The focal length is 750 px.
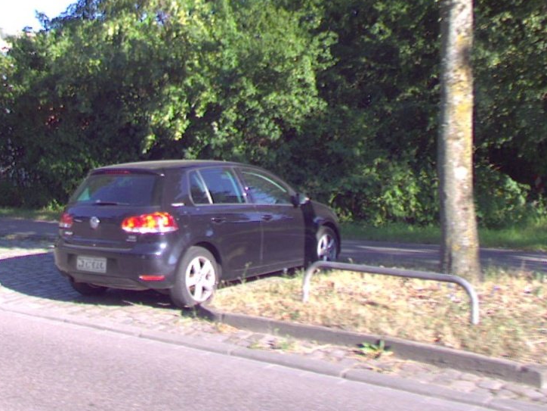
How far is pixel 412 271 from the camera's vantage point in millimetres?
9126

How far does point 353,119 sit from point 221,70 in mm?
4023

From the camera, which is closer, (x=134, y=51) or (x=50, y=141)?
(x=134, y=51)

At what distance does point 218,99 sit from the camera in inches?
647

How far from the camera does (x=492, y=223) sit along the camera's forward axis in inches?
539

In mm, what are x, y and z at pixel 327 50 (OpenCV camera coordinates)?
(1122, -3228, 16265)

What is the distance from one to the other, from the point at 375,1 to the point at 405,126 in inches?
156

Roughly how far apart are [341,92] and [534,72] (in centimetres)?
410

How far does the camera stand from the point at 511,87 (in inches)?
571

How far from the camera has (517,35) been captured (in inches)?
602

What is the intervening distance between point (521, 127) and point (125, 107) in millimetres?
9595

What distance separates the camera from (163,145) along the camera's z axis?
18128 mm

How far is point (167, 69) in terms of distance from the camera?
1670 centimetres

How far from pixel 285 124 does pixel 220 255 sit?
34.7 ft

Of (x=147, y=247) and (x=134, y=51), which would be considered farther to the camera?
(x=134, y=51)

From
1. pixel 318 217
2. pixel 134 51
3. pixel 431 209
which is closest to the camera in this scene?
pixel 318 217

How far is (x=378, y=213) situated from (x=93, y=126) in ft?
26.4

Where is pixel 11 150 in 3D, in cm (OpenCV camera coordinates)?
(-862, -172, 2383)

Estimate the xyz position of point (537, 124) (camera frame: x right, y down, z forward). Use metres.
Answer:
(5.40, -1.67, 16.60)

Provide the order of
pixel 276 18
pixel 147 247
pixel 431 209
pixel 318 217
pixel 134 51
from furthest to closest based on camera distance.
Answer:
pixel 276 18, pixel 134 51, pixel 431 209, pixel 318 217, pixel 147 247

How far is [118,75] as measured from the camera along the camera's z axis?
1760cm

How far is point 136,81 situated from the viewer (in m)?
17.5

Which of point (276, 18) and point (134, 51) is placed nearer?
point (134, 51)
